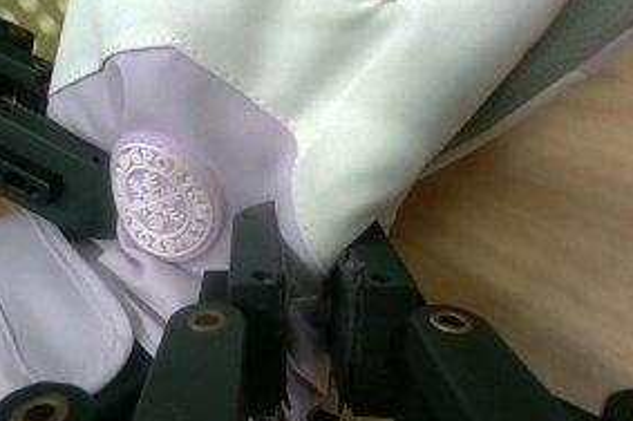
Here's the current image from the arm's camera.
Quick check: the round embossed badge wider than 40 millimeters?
no
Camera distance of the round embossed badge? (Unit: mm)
approx. 93 millimeters
